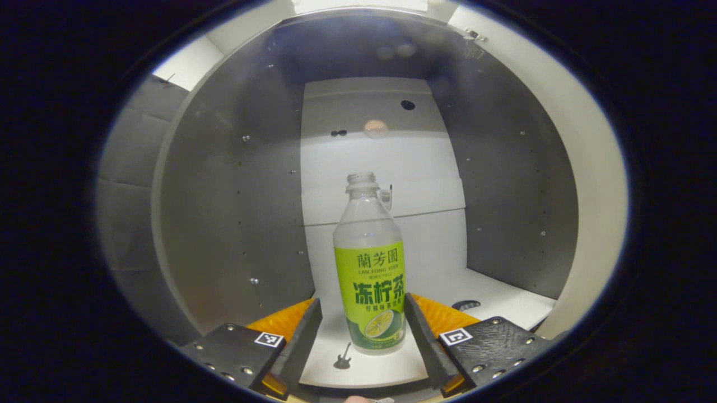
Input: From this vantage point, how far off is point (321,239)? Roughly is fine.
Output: Approx. 36 centimeters
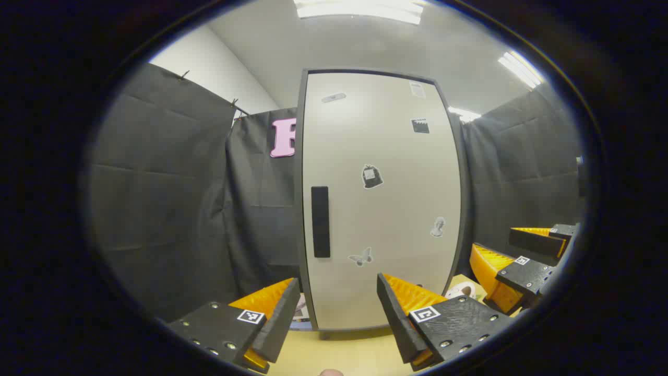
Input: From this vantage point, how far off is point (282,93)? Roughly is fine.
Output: Approx. 137 centimeters
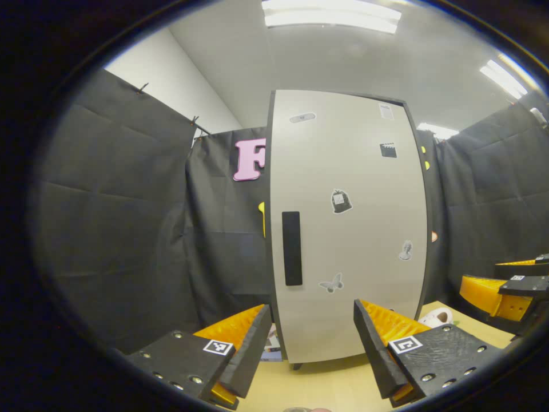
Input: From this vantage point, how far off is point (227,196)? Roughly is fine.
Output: Approx. 57 centimeters
